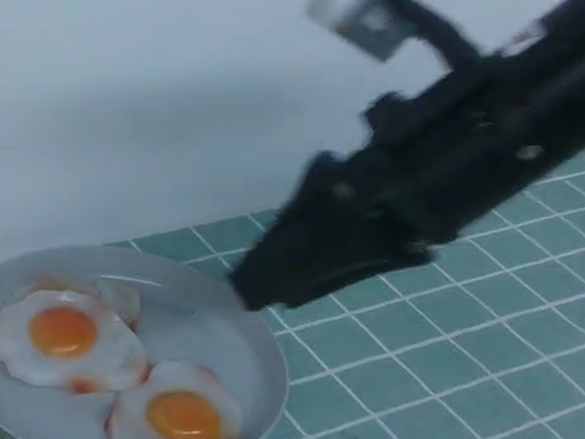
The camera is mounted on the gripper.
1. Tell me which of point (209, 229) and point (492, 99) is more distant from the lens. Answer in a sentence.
Of point (209, 229) and point (492, 99), the one with the larger depth is point (209, 229).
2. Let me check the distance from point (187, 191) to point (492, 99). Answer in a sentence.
The estimated distance from point (492, 99) to point (187, 191) is 32.1 centimetres.
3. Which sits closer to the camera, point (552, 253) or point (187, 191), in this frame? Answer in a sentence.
In this photo, of point (552, 253) and point (187, 191), the one closer to the camera is point (187, 191).
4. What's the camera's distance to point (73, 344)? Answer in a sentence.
By my estimate, point (73, 344) is 62.5 centimetres from the camera.
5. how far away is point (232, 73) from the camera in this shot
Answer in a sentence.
Point (232, 73) appears at a camera distance of 72.5 centimetres.
